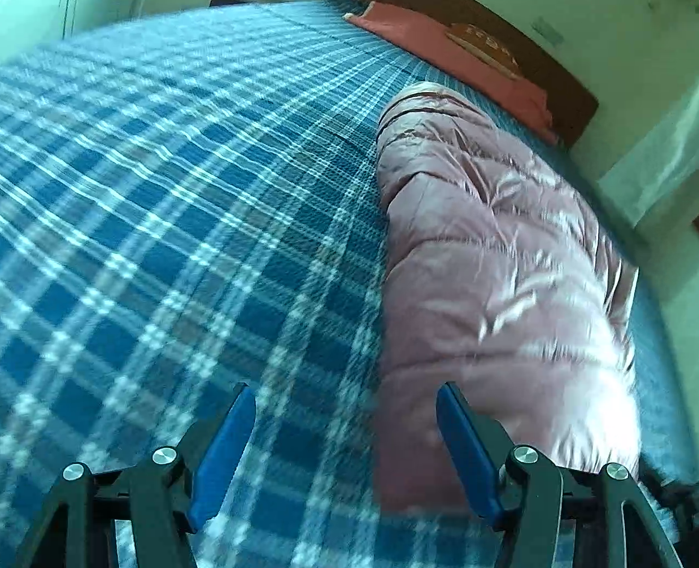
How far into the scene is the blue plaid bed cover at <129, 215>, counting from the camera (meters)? 0.163 m.
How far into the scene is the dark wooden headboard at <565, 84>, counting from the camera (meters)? 1.388 m.
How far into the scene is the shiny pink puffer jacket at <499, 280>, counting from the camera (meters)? 0.150 m.
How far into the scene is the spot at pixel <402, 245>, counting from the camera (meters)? 0.176 m.
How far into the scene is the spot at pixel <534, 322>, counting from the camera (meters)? 0.137 m.
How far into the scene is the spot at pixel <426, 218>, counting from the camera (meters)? 0.174 m.
